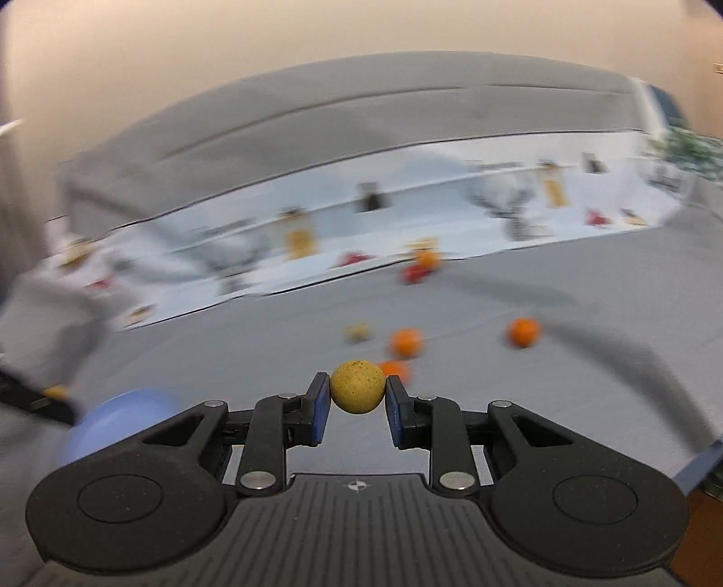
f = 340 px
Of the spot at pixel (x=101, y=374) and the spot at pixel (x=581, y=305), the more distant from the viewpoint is the spot at pixel (x=101, y=374).
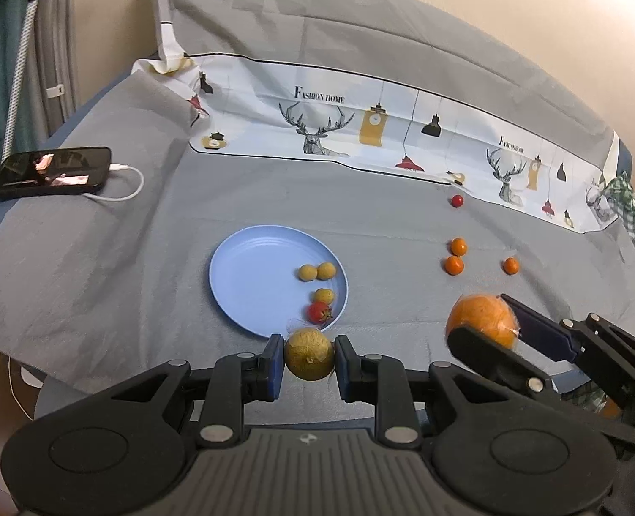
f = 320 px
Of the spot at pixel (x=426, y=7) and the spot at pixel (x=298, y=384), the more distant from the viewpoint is the spot at pixel (x=426, y=7).
